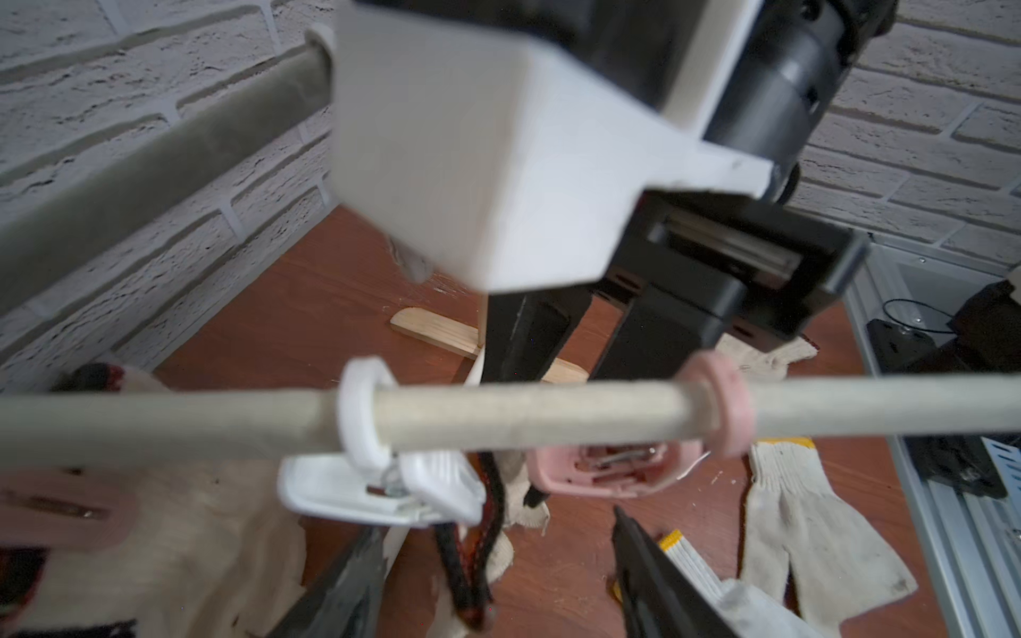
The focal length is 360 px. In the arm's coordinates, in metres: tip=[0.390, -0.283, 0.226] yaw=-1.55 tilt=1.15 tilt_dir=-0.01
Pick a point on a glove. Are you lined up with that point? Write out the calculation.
Glove: at (810, 535)
Going straight down, the gripper lands at: (489, 599)
Error right in the picture ~ 0.265 m
Error up in the picture ~ 0.040 m
Picture right, in the arm's axes = (cos(yaw), sin(yaw)) = (cos(-1.55), sin(-1.55)) = (0.021, -1.000)
Picture up, in the arm's axes = (-sin(yaw), cos(yaw)) = (1.000, 0.021)
Move = error right * picture right + error up * picture up = 0.265 * (0.021, -1.000) + 0.040 * (1.000, 0.021) = (0.046, -0.264) m
Target = tip + move = (0.390, -0.283) + (0.046, -0.264) = (0.436, -0.547) m
Length of the move = sqrt(0.046**2 + (-0.264)**2) = 0.268 m
Lined up (within 0.02 m)? 0.268 >= 0.02, so no
